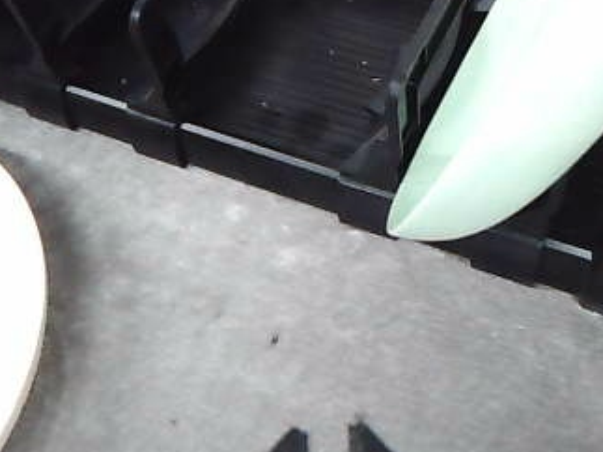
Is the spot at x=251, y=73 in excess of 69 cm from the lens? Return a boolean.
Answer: False
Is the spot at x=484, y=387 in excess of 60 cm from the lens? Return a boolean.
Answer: False
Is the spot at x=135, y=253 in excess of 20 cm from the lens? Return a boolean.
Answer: True
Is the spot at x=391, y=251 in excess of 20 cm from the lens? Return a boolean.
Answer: True
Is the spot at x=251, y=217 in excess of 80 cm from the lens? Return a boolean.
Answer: False
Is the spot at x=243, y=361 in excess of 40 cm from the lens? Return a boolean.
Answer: False
